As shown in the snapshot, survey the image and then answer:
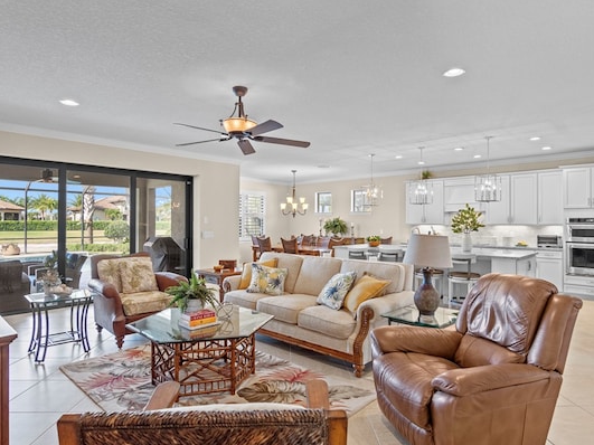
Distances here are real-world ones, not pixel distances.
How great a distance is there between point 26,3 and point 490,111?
4.34 m

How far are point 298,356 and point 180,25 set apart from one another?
118 inches

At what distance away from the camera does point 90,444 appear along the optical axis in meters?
0.82

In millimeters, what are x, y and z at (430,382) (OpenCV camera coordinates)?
(712, 858, 2017)

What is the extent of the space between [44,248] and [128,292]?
78.5 inches

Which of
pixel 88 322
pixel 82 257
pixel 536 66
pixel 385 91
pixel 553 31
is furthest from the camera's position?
pixel 82 257

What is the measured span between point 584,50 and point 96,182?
20.2 ft

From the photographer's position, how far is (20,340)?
4.09 meters

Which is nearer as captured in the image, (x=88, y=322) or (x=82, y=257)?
(x=88, y=322)

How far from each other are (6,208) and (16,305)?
1359 millimetres

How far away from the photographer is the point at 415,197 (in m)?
6.92

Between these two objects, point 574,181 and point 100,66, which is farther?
point 574,181

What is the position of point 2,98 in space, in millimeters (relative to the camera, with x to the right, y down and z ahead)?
(-3045, -1280, 3847)

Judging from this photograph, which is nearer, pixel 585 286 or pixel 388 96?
pixel 388 96

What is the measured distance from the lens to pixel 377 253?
6525mm

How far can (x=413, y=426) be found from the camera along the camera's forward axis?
2044 millimetres

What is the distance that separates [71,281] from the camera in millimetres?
5435

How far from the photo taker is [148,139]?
5718 mm

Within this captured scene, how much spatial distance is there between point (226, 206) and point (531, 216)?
5884 millimetres

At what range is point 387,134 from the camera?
17.9ft

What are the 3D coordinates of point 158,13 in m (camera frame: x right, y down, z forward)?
(-0.85, -1.28, 2.27)

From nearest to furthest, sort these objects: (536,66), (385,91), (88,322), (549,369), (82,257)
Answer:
(549,369) → (536,66) → (385,91) → (88,322) → (82,257)

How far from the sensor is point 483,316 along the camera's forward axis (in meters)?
2.53
